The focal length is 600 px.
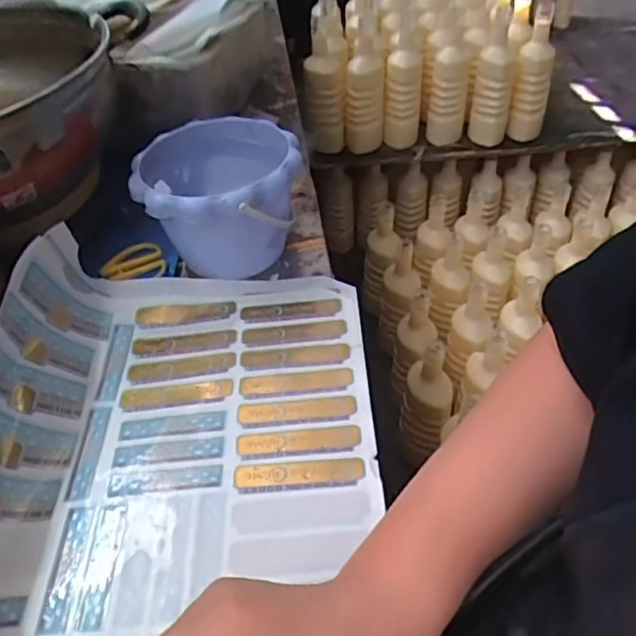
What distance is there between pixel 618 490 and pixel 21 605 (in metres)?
0.361

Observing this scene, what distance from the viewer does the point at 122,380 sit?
1.661ft

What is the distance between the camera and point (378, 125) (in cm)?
125.9

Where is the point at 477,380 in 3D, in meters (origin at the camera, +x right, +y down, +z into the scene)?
(0.250, 0.098, 0.932)

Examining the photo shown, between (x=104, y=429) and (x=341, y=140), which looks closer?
(x=104, y=429)

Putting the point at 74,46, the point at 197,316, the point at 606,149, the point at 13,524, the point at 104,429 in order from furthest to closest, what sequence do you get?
1. the point at 606,149
2. the point at 74,46
3. the point at 197,316
4. the point at 104,429
5. the point at 13,524

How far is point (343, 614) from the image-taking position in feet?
0.865

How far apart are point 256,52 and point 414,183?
523 mm

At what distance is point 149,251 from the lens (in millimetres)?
605

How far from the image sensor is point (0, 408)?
0.440 metres

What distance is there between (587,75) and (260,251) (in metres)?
1.402

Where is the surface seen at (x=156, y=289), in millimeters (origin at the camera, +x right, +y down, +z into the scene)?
(-153, -27, 564)

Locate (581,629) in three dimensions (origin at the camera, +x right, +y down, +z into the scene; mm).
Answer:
(110, 130, 249)

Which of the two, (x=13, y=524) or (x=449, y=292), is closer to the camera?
(x=13, y=524)

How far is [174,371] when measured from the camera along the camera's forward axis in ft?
1.695

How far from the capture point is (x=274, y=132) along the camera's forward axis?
55.9 centimetres

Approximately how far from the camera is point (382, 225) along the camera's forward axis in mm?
1155

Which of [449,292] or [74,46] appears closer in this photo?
[74,46]

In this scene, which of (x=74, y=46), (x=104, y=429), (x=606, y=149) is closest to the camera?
(x=104, y=429)

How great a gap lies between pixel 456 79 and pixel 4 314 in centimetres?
100.7

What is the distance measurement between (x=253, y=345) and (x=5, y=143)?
0.251 metres

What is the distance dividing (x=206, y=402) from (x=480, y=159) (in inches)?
39.86

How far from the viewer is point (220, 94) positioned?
71.4cm
